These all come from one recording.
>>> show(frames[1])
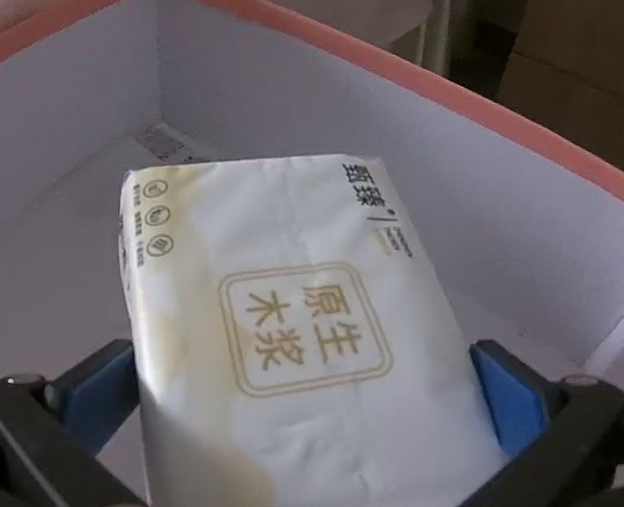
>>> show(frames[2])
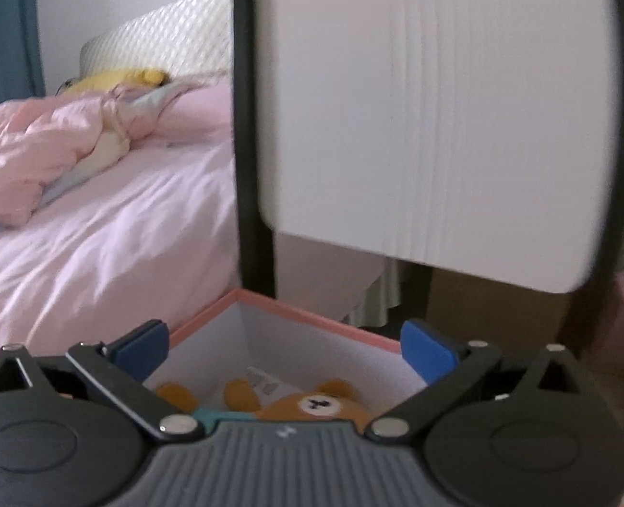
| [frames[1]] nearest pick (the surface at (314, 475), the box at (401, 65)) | surface at (314, 475) |
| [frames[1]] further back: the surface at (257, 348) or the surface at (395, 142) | surface at (395, 142) |
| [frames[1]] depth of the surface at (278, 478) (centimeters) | 10 |
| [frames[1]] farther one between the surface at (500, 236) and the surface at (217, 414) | surface at (500, 236) |
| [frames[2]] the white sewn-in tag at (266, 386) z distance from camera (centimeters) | 38 |
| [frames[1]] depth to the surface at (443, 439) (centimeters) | 11 |
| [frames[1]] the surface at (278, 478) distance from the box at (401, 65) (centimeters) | 20 |
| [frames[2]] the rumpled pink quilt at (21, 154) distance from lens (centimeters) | 49 |
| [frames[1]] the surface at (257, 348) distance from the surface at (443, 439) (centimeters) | 4 |
